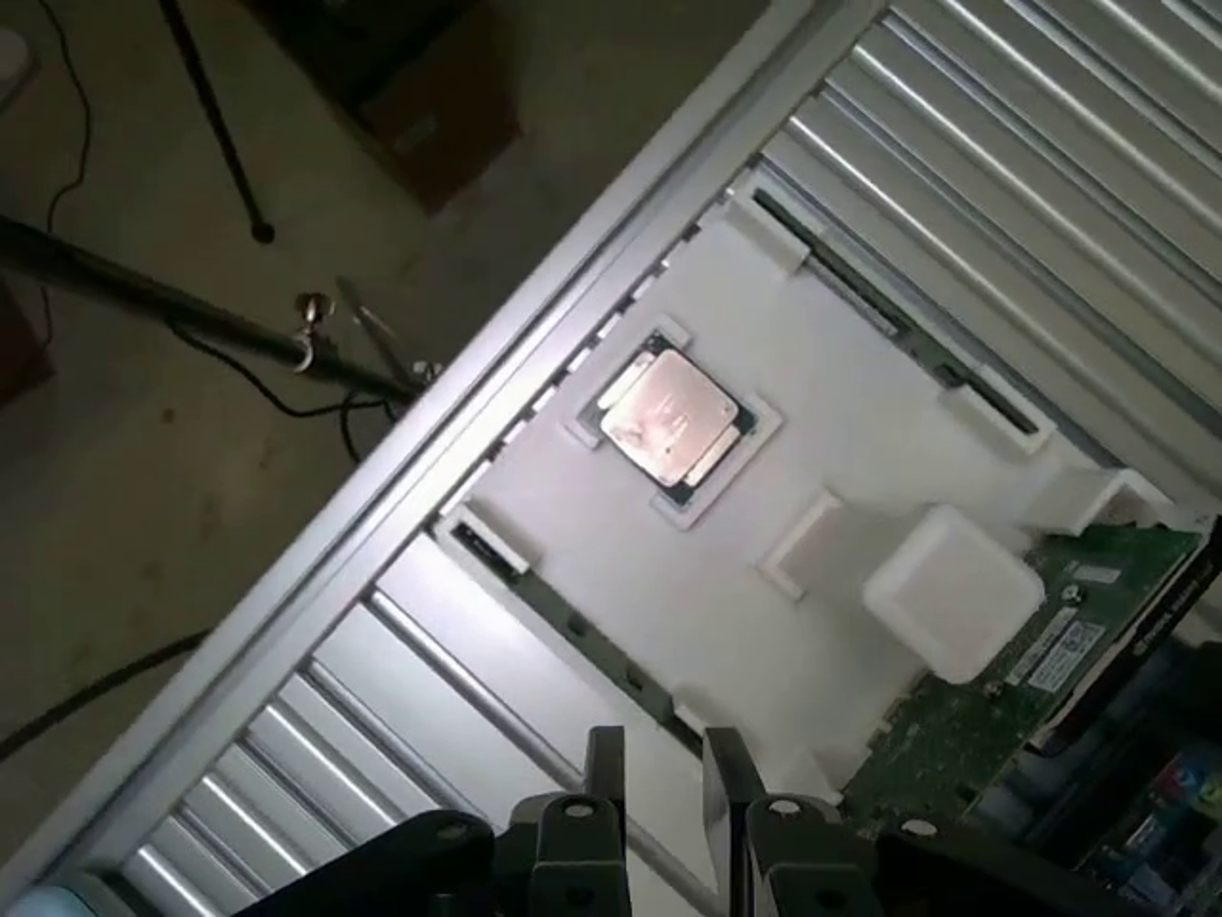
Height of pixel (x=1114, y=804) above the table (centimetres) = 1.6
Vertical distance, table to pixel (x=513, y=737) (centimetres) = 0.0
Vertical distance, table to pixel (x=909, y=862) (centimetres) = 21.4
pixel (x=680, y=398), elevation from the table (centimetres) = 2.2
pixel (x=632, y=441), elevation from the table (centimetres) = 2.0
